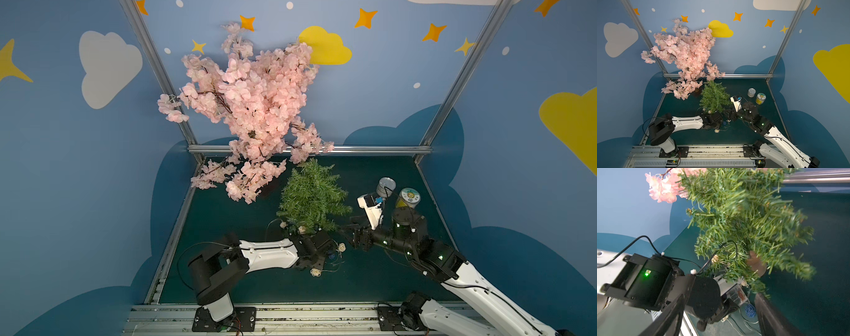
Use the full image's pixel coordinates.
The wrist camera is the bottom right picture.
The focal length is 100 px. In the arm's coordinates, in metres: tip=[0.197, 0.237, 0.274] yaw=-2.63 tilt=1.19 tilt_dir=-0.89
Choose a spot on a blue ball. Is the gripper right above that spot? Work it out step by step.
Blue ball: pixel (751, 310)
Spot straight below the gripper: (753, 322)
Offset right in the image ≈ -0.002 m
Offset up in the image ≈ 0.030 m
Image right, in the arm's axes = (cos(yaw), sin(yaw)) = (cos(-2.63), sin(-2.63)) = (-0.872, -0.490)
Image up, in the arm's axes = (-sin(yaw), cos(yaw)) = (0.490, -0.872)
Move = offset right × image right + offset up × image up = -0.002 × (-0.872, -0.490) + 0.030 × (0.490, -0.872) = (0.016, -0.025) m
Target = tip + move = (0.197, 0.237) + (0.016, -0.025) = (0.213, 0.212) m
Distance to move = √(0.016² + (-0.025)²) = 0.030 m
Lined up (within 0.02 m)? 0.030 ≥ 0.02, so no
